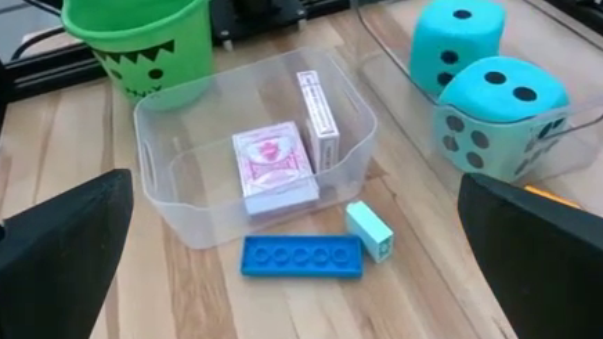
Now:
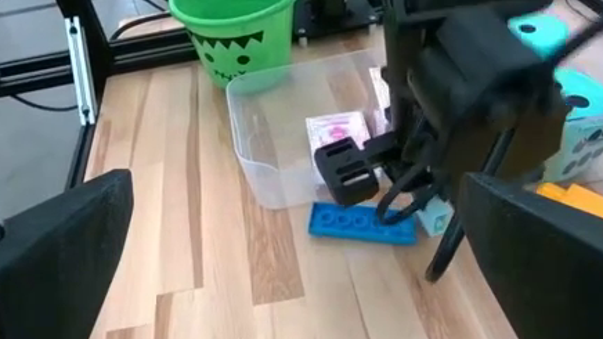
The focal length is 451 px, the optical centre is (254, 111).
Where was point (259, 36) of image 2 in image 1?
[169, 46]
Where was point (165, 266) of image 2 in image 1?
hidden
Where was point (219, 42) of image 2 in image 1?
[123, 56]
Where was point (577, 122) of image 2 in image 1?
[527, 121]
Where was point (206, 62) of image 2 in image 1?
[115, 80]
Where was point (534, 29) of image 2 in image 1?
[470, 15]
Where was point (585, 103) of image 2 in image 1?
[533, 95]
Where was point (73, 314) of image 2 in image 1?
on the gripper
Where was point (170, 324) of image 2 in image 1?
out of view
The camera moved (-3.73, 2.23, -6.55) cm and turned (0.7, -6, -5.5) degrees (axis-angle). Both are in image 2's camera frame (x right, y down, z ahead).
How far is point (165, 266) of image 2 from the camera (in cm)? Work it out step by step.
In image 1: hidden, so can't triangulate
Depth by eye ≈ 43.6 cm
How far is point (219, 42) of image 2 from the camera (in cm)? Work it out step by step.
In image 1: (123, 56)
Lens distortion: small
With the camera's turn undone = (123, 56) rotated by (-0.7, 6, 5.5) degrees = (178, 53)
Disparity in x = 178 - 219 = -41 px
Pixels from centre = 178 - 254 = -76 px
Depth = (focal length × move right - pixels from centre × move ahead) / disparity = (451 × (-3.73) - (-76) × (-6.55)) / (-41) = (-1682.23 - 497.8) / (-41) = -2180.03 / (-41) = 53.2 cm
